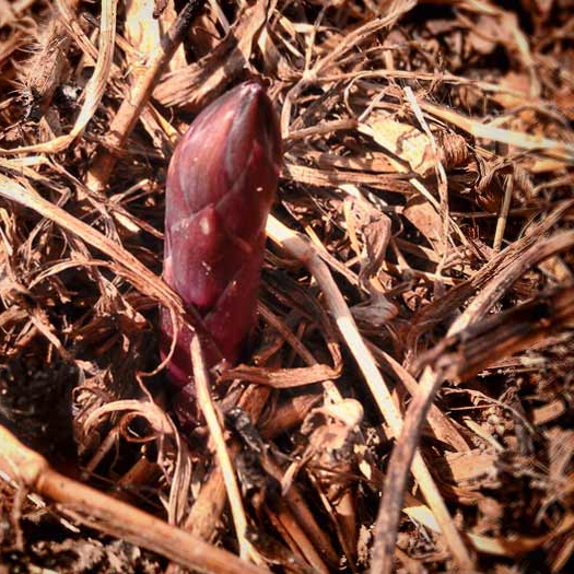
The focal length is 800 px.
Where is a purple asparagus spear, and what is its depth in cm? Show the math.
Pixel: (220, 222)
Edge pixels: (185, 386), (242, 84)
Size in pixels = sqrt((242 - 185)^2 + (386 - 84)^2) = 307 px
True size ≈ 4.8 cm
Distance = focal length * true size / size in pixels = 800 * 4.8 / 307 = 12.5 cm
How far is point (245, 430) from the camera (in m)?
0.134
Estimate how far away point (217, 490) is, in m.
0.130
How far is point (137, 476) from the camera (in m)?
0.140
